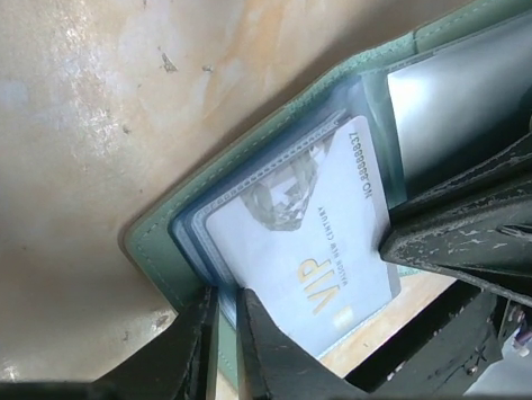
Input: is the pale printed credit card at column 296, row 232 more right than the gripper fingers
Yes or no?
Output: Yes
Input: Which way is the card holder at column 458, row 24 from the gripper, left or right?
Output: right
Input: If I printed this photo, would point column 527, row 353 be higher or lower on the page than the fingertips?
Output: Lower
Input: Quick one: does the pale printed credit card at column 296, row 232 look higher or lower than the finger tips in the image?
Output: Higher
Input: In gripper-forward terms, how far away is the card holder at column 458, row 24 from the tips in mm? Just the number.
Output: 63
